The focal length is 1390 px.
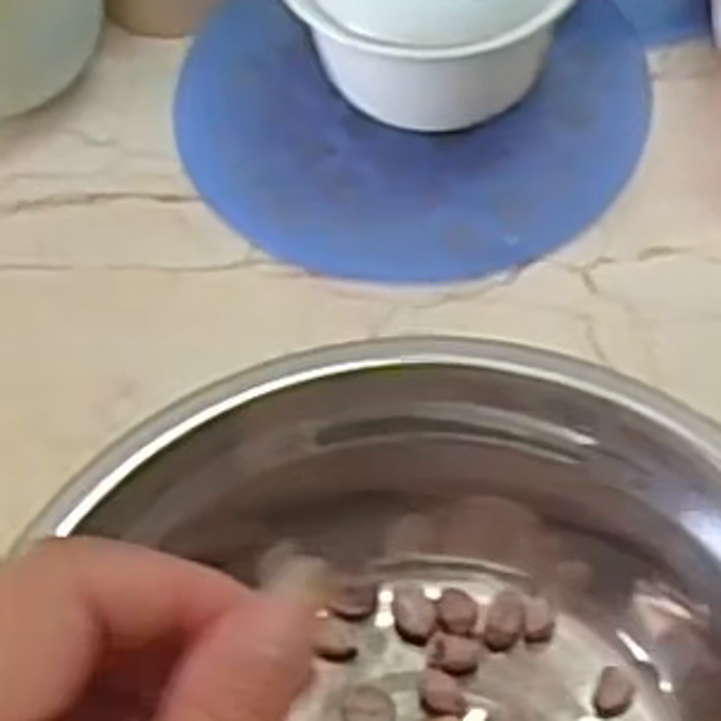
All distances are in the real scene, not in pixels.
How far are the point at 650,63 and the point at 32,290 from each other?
0.721 ft

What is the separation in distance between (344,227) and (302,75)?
6.9 cm

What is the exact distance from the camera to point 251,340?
41.6 cm

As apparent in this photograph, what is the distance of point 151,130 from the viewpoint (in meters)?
0.47

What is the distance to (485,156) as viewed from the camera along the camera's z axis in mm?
445

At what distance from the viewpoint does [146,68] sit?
0.48 metres

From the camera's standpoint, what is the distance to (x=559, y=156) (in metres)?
0.44

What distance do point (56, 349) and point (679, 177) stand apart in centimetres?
20.1

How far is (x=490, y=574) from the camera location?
1.186ft

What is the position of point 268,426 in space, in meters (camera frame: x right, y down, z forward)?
(-0.021, 0.015, 0.323)

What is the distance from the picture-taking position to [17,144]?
466 millimetres

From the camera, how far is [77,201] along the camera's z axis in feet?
1.46

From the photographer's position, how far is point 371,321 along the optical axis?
1.348ft

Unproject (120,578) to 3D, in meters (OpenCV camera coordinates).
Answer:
(-0.037, 0.034, 0.217)

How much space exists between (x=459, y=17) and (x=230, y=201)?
0.09 meters

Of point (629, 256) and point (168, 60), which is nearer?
point (629, 256)

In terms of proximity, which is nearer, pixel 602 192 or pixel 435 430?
pixel 435 430

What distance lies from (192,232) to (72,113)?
0.07 m

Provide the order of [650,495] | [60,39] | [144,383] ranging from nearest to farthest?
1. [650,495]
2. [144,383]
3. [60,39]

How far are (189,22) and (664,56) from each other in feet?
0.54

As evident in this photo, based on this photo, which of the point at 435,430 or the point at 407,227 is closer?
the point at 435,430

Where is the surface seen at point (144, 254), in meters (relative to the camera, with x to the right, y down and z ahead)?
(-0.066, -0.033, 0.432)

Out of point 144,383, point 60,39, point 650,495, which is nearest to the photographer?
point 650,495
